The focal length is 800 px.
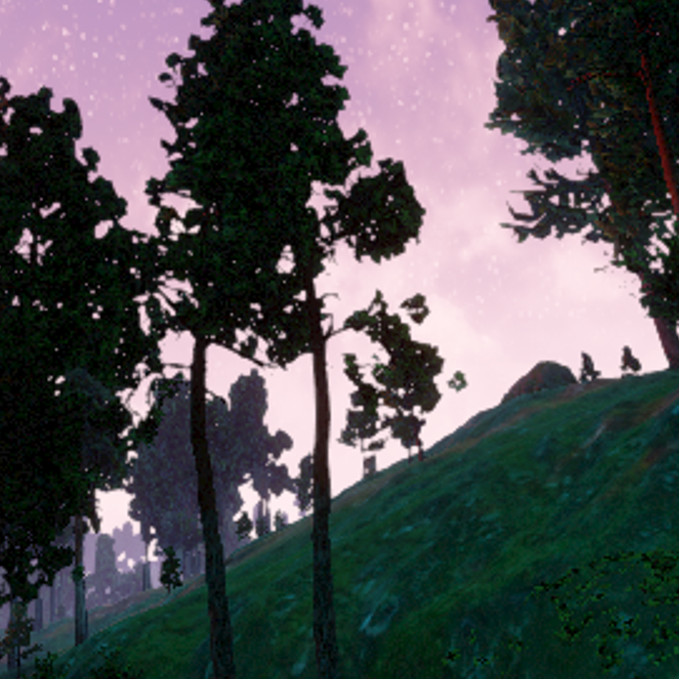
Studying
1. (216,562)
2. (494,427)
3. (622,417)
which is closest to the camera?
(216,562)

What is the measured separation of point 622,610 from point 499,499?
55.6 ft

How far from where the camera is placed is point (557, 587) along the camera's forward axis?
36.8 metres

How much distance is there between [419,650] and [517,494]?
1391 centimetres

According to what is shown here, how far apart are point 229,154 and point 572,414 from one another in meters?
32.6

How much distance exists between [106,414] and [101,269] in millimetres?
7296

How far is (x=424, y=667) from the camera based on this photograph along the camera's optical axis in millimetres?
37800

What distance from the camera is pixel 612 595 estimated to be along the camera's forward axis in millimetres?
34503

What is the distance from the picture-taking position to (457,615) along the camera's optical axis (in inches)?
1540

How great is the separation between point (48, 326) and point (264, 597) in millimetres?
23299

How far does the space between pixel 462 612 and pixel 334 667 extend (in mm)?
6625

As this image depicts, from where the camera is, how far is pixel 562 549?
39563 millimetres

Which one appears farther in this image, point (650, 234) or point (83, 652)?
point (650, 234)

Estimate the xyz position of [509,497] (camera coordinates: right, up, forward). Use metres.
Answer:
(10.13, -8.67, 50.02)

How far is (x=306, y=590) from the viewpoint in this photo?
49.7 m

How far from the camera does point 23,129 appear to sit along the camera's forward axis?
39.7 metres

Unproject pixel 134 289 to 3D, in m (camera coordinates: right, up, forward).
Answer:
(-10.66, 2.99, 42.72)

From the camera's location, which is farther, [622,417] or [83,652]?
[83,652]

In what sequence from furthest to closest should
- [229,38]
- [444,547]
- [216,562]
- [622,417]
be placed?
[622,417], [444,547], [229,38], [216,562]

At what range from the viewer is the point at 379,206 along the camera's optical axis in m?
34.9

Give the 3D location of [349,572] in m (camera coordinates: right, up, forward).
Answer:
(0.71, -12.74, 50.66)

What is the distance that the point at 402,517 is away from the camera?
5493 cm
